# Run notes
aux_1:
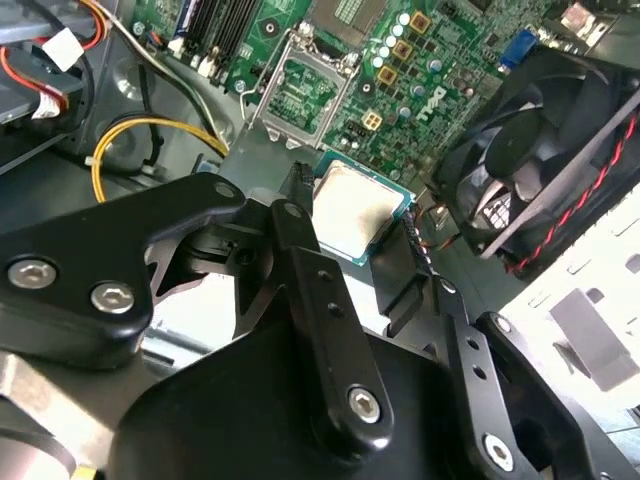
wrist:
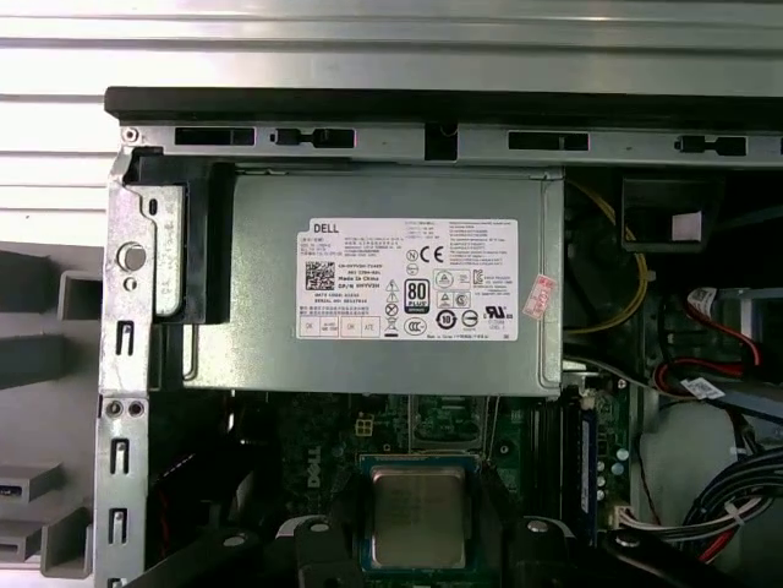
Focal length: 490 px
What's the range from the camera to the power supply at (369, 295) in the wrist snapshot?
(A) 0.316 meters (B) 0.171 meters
B

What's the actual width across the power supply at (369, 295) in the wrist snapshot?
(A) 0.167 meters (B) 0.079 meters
B

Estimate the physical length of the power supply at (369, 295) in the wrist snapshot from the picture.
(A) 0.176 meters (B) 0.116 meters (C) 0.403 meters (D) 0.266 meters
B

